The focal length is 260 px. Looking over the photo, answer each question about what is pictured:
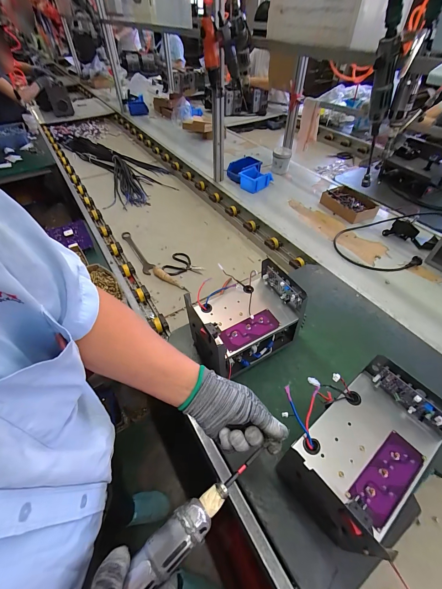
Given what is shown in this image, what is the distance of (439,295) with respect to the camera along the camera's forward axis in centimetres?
84.7

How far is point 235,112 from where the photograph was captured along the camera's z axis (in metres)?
2.351

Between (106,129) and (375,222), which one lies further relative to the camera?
(106,129)

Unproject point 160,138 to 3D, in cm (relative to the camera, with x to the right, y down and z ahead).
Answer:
(-40.9, -105.7, 178.2)

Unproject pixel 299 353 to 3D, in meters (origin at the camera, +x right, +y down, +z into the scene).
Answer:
(0.199, 0.149, 0.668)

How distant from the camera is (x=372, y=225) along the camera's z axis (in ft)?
3.559

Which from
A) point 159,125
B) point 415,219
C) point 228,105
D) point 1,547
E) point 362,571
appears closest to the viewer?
point 1,547

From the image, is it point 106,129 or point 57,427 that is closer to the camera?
point 57,427

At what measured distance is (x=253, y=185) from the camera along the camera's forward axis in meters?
1.286

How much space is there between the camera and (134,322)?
1.221 feet

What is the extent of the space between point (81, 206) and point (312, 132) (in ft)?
4.079

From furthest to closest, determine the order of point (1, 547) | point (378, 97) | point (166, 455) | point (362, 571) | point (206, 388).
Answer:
point (166, 455), point (378, 97), point (362, 571), point (206, 388), point (1, 547)

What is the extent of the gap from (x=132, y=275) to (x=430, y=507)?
0.990 metres

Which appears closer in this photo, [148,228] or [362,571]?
[362,571]

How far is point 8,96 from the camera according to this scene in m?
1.872

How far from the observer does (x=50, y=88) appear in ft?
6.880

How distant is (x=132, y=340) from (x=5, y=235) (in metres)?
0.188

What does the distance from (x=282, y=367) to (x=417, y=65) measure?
0.705 meters

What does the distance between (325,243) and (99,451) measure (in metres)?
0.982

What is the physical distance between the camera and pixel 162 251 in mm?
1109

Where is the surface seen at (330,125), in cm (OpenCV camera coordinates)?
(91.5, -141.0, 219.3)

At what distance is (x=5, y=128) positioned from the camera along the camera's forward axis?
1702 mm

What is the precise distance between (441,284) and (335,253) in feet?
1.155
